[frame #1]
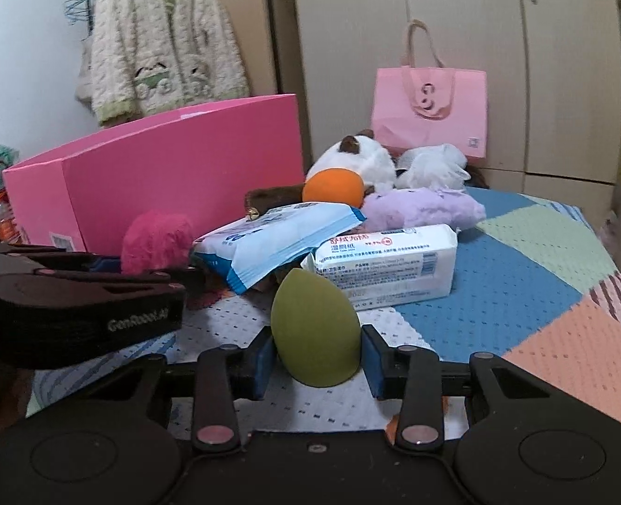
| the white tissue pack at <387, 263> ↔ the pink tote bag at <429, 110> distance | 82cm |
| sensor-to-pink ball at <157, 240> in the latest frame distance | 18cm |
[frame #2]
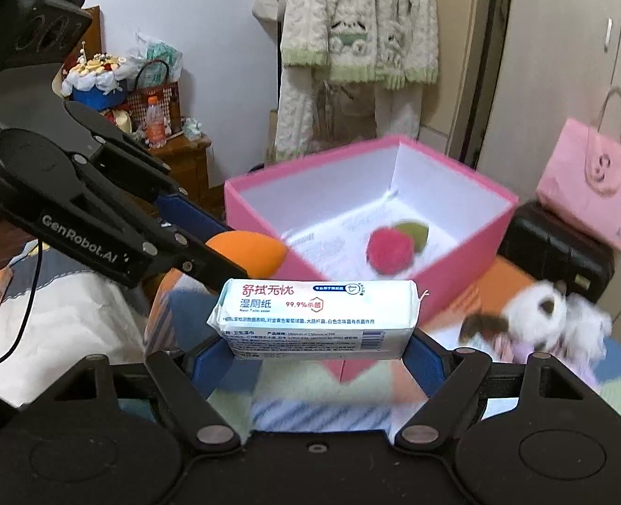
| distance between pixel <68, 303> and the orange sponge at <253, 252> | 68cm |
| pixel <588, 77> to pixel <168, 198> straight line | 109cm |
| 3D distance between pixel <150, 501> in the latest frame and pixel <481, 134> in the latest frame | 125cm |
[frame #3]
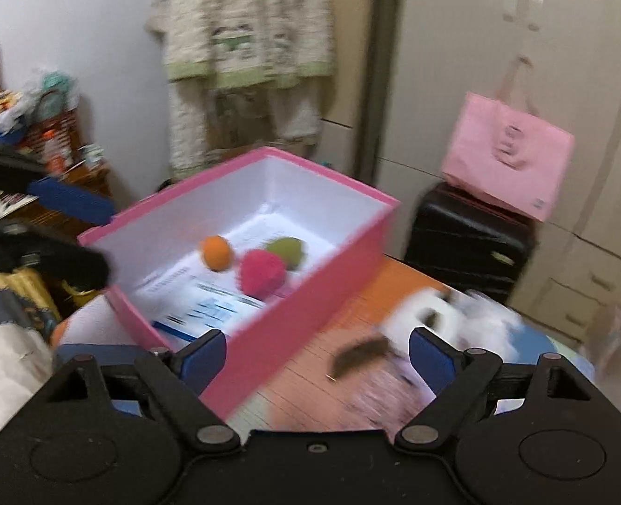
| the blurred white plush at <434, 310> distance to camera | 31cm |
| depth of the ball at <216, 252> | 42cm |
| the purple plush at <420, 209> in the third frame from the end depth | 20cm |
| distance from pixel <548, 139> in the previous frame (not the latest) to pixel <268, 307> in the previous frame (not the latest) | 109cm |
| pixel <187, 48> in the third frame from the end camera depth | 97cm |
